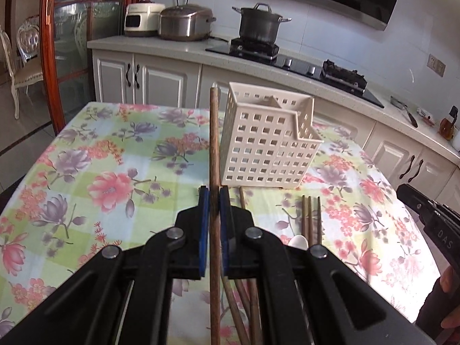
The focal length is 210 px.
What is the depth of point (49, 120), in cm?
167.0
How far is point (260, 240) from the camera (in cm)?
6.9
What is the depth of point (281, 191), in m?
0.34
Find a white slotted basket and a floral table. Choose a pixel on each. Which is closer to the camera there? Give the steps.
White slotted basket: pixel (266, 149), depth ≈ 29.3 cm
Floral table: pixel (87, 156), depth ≈ 34.5 cm
Depths: 29.3 < 34.5
Closer to the camera: white slotted basket
